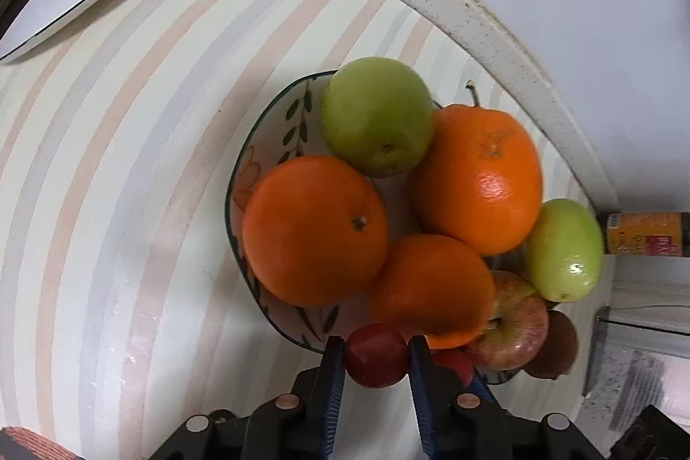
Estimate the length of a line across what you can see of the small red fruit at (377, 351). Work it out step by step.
True span: about 2.5 cm
Opposite edges: (377, 323), (377, 388)
Span in the image = 388 - 323 = 65 px
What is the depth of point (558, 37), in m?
0.161
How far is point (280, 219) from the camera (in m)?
0.096
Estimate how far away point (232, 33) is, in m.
0.121
